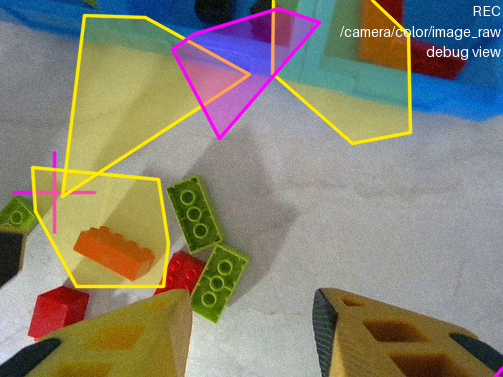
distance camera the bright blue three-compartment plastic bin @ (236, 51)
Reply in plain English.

From the lens, the bright blue three-compartment plastic bin @ (236, 51) is about 243 millimeters away.

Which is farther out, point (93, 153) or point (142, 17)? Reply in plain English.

Between point (93, 153) and point (142, 17), the object deeper in the scene is point (93, 153).

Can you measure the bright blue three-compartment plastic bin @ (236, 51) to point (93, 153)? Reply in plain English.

A string stretched from the bright blue three-compartment plastic bin @ (236, 51) to point (93, 153) would measure 176 millimeters.

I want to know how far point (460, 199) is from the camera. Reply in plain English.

From the look of it, point (460, 199) is 275 millimeters from the camera.

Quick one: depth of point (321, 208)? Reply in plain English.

Relative to the camera, point (321, 208) sits at a depth of 286 millimeters.

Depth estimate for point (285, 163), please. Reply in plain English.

Point (285, 163) lies at roughly 291 millimeters from the camera.

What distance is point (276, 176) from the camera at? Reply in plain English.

In this image, the depth of point (276, 176) is roughly 291 millimeters.

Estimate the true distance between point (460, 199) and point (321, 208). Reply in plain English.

The direct distance between point (460, 199) and point (321, 208) works out to 123 millimeters.

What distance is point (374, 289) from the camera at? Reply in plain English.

Looking through the camera, point (374, 289) is about 279 millimeters away.

